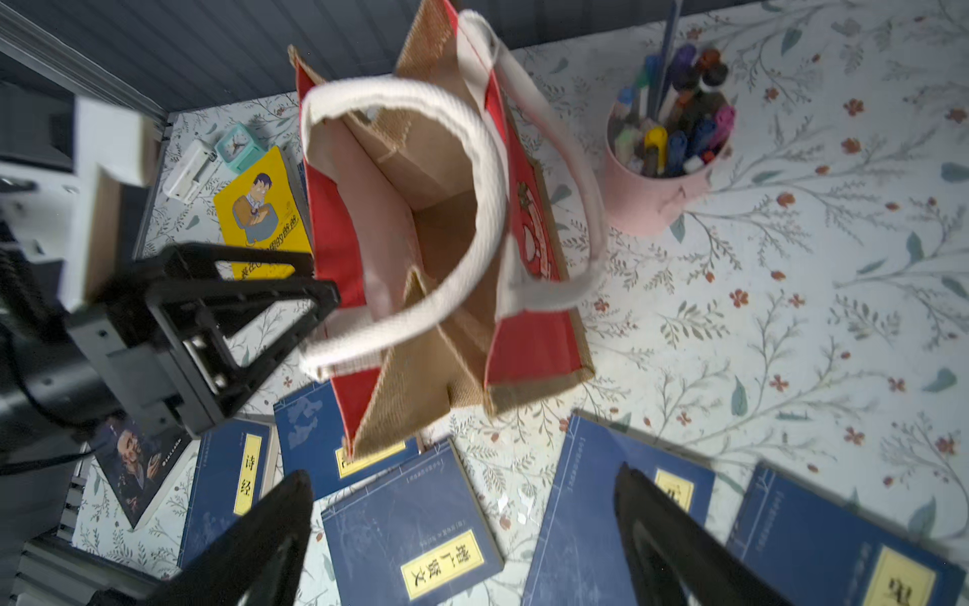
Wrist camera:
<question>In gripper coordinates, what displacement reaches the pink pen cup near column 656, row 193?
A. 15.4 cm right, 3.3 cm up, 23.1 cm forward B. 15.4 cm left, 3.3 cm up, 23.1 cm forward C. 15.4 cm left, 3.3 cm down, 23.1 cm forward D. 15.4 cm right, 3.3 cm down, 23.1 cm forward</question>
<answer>A. 15.4 cm right, 3.3 cm up, 23.1 cm forward</answer>
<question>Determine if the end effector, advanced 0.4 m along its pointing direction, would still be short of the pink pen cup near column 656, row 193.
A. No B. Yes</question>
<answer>A. No</answer>
